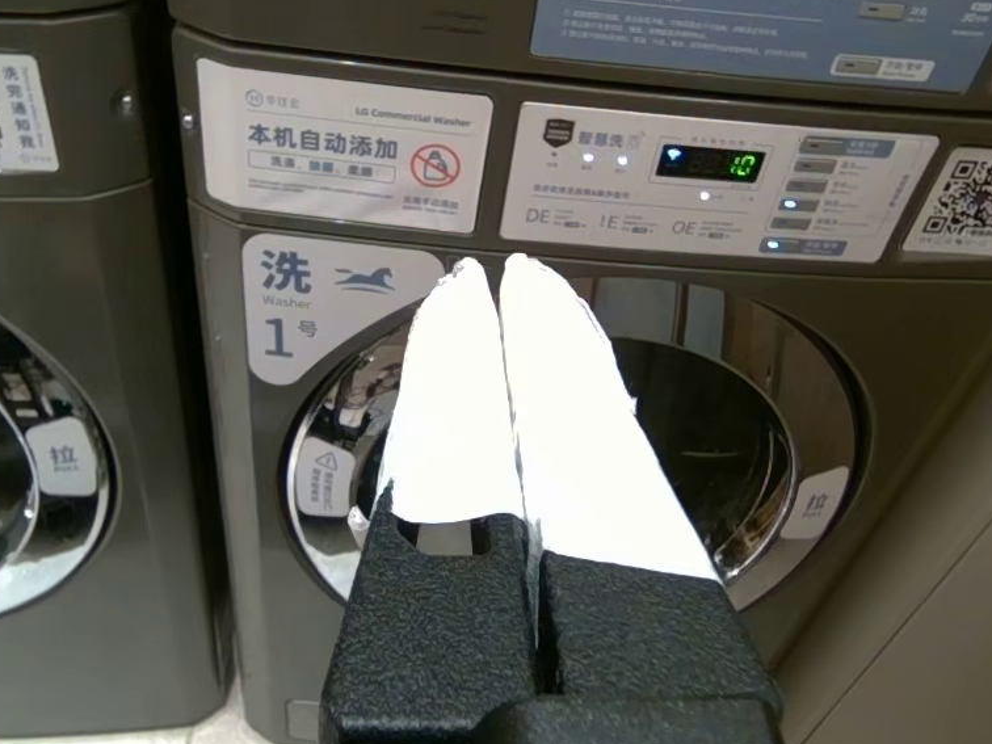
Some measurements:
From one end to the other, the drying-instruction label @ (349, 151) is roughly nineteen centimetres.
